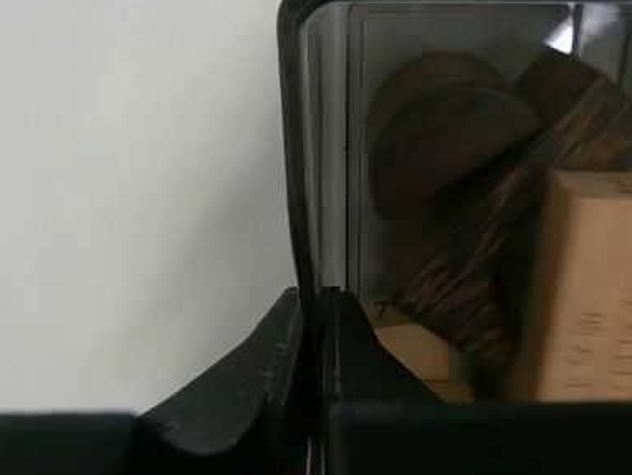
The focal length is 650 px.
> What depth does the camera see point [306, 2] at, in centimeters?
13.9 centimeters.
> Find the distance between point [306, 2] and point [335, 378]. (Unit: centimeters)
8.5 centimeters.
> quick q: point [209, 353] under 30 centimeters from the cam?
Yes.
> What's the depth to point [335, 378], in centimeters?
9.1 centimeters.
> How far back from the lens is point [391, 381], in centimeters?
8.9 centimeters.
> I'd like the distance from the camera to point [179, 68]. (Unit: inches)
6.1 inches.
